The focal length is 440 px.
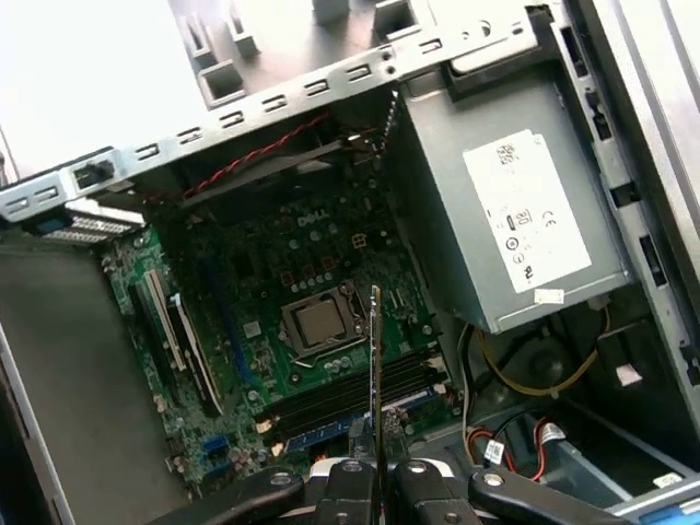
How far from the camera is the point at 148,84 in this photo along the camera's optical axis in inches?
14.89

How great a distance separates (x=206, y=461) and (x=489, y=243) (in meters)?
0.294

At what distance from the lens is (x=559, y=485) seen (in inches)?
13.45

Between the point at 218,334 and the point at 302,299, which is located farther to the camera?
the point at 302,299

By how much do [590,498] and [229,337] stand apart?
11.06 inches

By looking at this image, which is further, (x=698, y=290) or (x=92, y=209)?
(x=92, y=209)

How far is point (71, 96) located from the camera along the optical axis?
378 millimetres

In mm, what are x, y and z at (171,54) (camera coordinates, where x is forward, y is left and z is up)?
(378, 156, 189)

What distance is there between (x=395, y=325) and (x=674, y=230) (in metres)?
0.209

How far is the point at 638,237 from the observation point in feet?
0.704

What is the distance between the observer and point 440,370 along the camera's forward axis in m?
0.356

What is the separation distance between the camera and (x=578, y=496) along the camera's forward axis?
30.5cm

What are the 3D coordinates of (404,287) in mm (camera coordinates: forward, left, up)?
(367, -47, -16)

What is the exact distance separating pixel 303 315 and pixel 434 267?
115mm

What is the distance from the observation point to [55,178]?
209mm

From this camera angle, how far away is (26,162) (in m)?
0.379

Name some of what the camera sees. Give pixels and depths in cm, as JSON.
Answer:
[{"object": "power supply", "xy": [514, 230], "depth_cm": 22.4}]

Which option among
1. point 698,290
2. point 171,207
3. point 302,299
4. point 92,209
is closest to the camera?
point 698,290
